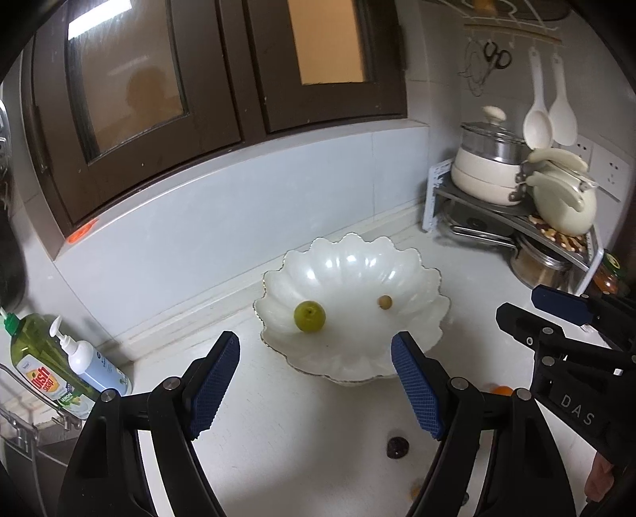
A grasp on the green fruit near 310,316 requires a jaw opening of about 47 millimetres.
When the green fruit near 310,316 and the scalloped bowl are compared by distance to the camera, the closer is the green fruit.
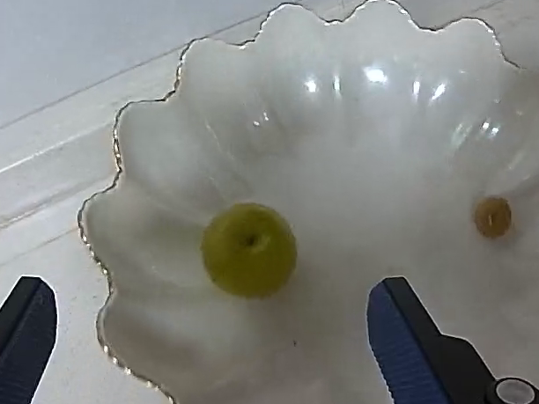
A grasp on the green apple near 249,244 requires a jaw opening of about 47 millimetres.
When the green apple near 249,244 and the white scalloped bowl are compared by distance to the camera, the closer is the green apple.
